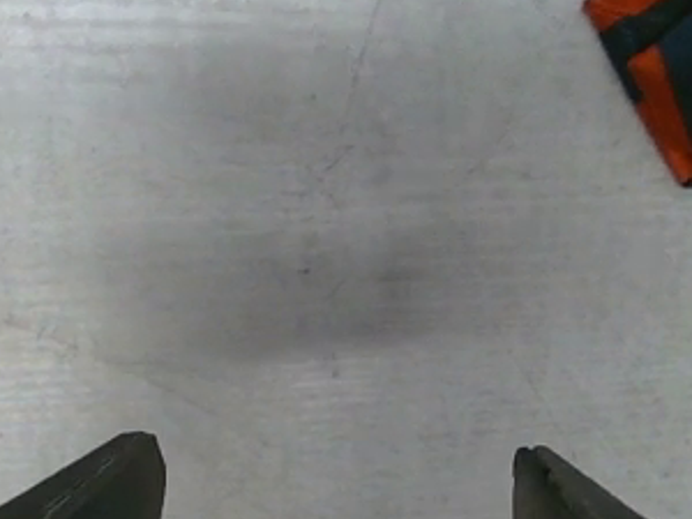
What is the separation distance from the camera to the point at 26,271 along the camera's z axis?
204 mm

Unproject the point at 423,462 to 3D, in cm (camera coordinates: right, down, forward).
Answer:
(2.0, 5.2, 22.7)

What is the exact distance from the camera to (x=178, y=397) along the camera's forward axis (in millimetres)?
215

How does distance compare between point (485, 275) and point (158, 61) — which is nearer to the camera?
point (158, 61)

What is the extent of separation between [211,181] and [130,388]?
0.053m

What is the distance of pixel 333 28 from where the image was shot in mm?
203

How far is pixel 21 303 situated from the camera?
206 mm

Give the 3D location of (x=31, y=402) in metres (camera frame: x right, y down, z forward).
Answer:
(-0.073, 0.034, 0.211)

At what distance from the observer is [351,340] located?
0.715ft

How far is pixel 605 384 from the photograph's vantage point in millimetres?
229

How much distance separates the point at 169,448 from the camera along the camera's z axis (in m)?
0.217

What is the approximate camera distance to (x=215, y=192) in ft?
0.677

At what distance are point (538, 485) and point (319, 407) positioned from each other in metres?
0.099

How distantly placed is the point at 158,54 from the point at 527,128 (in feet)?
0.275

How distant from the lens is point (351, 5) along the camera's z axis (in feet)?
0.664

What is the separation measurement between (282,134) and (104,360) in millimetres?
66

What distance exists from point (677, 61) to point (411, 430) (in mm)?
107

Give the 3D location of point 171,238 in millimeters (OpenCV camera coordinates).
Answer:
(-39, -4, 207)

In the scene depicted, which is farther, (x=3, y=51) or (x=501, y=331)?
(x=501, y=331)

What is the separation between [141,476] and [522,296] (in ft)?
0.371

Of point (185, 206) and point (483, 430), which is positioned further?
point (483, 430)
